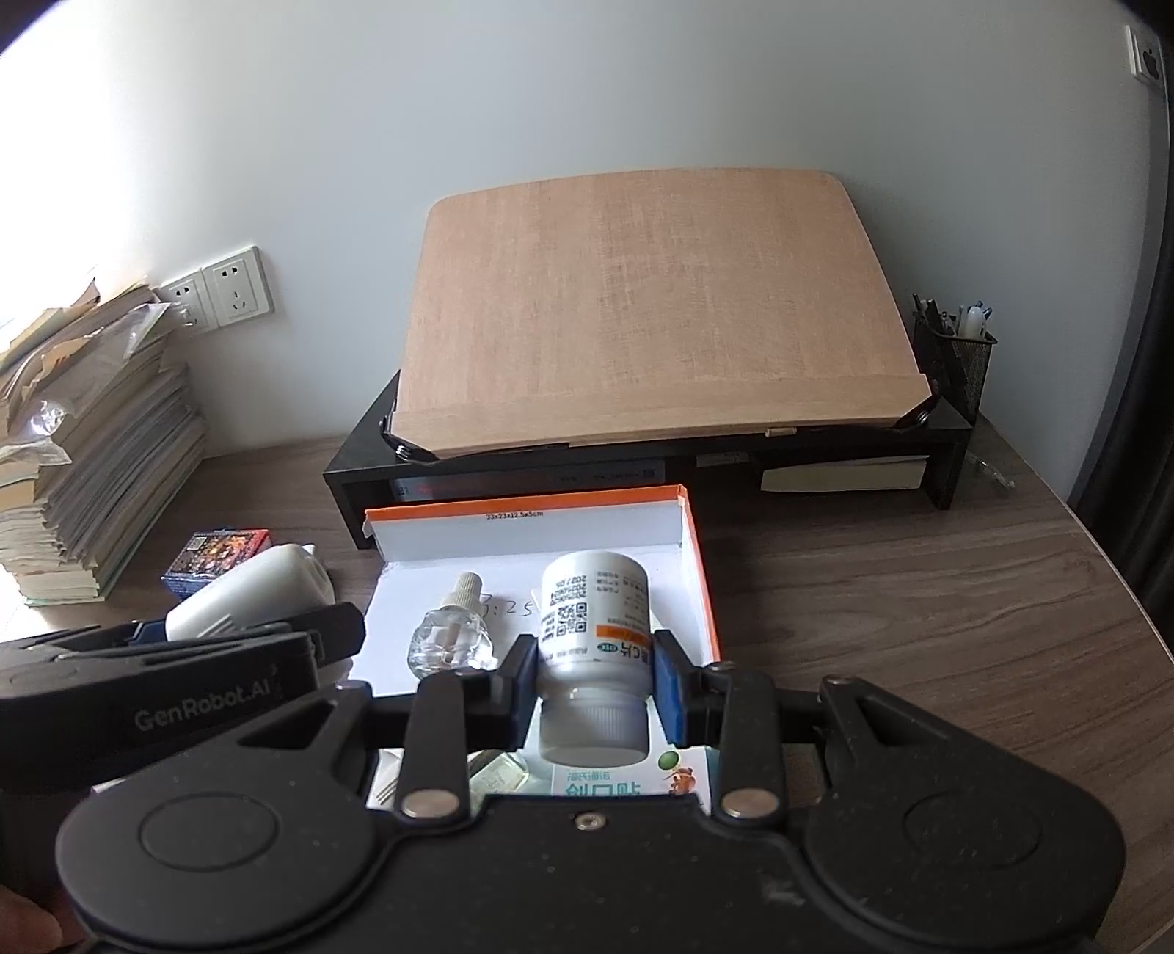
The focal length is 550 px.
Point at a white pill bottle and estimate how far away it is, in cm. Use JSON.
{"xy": [593, 637], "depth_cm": 12.4}
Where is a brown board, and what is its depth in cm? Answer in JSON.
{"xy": [662, 303], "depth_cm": 37.7}
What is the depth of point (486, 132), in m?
0.404
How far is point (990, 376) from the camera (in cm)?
51.5
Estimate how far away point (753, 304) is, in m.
0.370
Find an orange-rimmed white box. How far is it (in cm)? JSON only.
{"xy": [507, 541], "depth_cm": 37.9}
